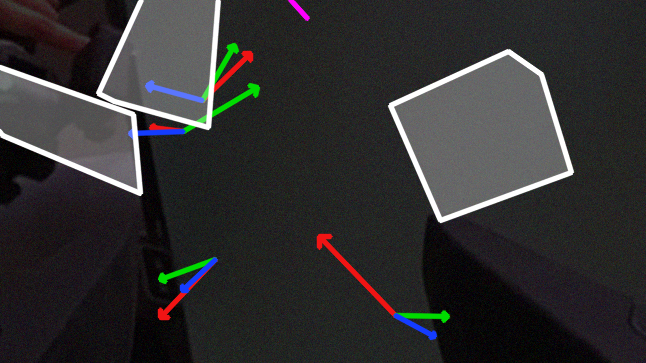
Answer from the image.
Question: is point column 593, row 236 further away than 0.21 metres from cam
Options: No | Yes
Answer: Yes

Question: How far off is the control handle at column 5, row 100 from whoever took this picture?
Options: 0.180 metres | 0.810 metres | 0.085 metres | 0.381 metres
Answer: 0.381 metres

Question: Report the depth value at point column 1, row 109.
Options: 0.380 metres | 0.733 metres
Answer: 0.380 metres

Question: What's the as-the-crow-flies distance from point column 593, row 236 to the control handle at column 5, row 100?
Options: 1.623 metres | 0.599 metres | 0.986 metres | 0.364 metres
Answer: 0.364 metres

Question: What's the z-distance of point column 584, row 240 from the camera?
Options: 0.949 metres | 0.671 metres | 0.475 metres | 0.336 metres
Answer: 0.475 metres

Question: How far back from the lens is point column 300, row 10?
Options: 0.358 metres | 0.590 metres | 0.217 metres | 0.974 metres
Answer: 0.590 metres

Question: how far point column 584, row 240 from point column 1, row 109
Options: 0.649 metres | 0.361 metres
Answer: 0.361 metres

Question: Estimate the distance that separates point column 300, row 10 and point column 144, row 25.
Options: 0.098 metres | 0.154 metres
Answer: 0.154 metres

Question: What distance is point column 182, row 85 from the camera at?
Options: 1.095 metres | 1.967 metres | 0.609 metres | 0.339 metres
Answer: 0.609 metres

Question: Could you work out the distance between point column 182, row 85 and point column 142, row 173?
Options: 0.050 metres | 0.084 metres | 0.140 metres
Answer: 0.084 metres

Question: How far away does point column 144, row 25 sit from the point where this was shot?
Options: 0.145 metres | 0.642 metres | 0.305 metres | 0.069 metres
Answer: 0.642 metres

